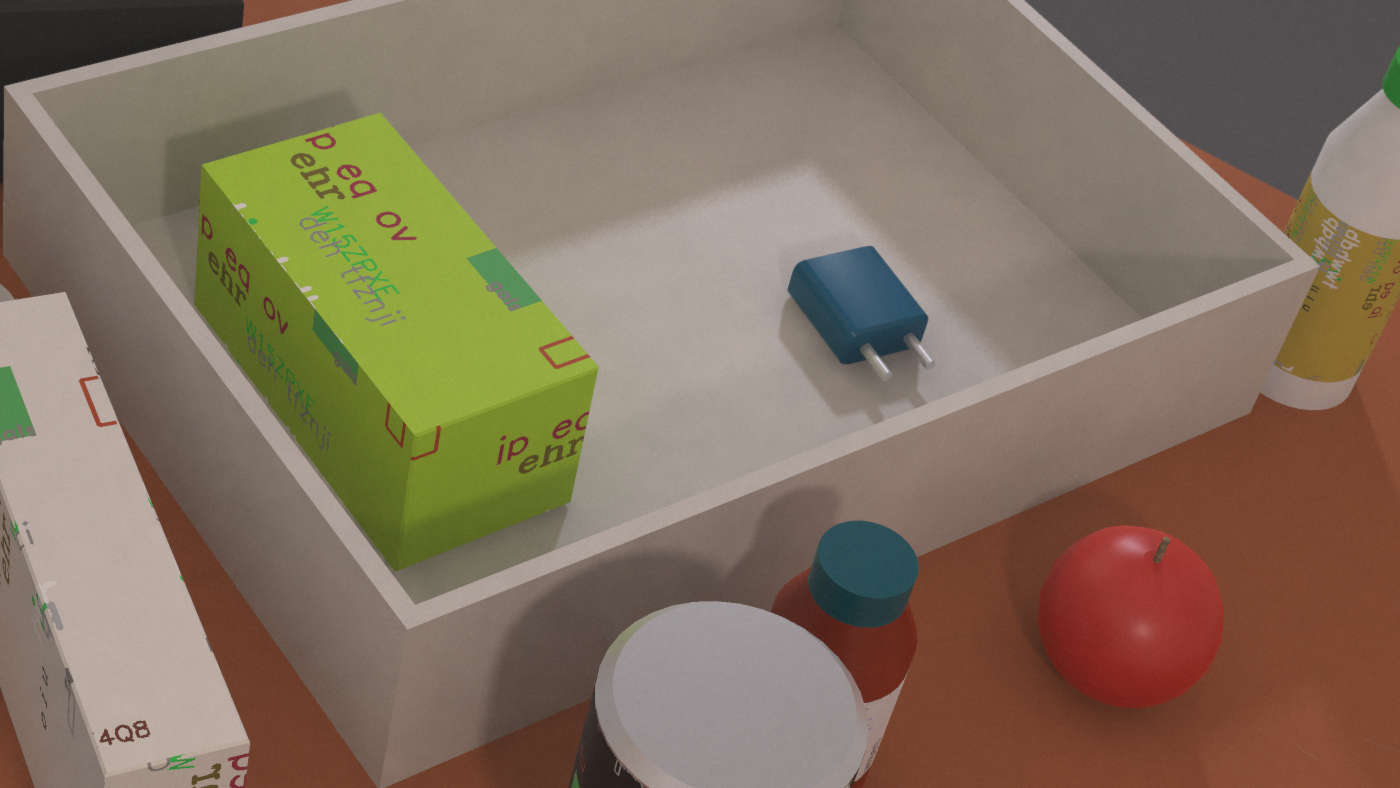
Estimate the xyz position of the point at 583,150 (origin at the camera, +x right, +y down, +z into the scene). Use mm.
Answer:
(-45, -95, 1008)

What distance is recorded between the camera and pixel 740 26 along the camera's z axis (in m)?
1.061

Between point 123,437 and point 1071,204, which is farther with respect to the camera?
point 1071,204

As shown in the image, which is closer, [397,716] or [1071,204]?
[397,716]

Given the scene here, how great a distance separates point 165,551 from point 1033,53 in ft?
1.437

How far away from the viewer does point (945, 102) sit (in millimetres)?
1057

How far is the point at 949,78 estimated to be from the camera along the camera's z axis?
1051 millimetres

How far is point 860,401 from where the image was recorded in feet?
3.071

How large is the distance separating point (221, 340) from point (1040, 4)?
75.61 inches

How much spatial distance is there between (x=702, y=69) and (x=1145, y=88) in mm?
1645

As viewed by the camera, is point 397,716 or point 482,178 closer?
point 397,716

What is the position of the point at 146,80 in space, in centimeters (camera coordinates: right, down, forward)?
(-18.9, -10.7, 88.5)

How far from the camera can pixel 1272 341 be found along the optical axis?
946 millimetres

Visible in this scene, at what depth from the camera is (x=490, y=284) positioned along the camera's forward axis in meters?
0.845

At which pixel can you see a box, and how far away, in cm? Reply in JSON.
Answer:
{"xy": [391, 338], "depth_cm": 82.0}

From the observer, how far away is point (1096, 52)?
2.660 m

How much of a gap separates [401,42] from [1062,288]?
27.0cm

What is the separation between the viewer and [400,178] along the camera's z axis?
87.4 centimetres
